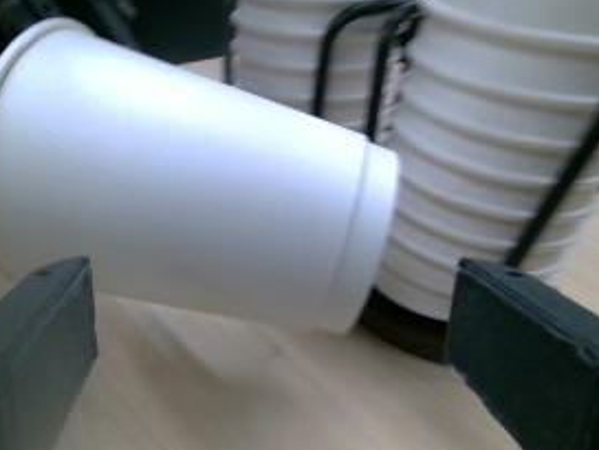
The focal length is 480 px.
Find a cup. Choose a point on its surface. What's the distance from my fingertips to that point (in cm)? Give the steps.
Where the fingertips would meet: pixel (268, 281), depth ≈ 11.2 cm
Cup: pixel (183, 197), depth ≈ 13.2 cm
Ahead = object depth − fingertip depth = 13.2 − 11.2 = 2.0 cm
Right of the fingertips ≈ -2.2 cm
Down from the fingertips ≈ -2.2 cm
Total distance = √(ahead² + right² + down²) = √(2.0² + (-2.2)² + (-2.2)²) = 3.7 cm
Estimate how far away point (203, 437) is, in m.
0.18
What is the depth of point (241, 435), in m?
0.18
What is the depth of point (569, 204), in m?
0.17
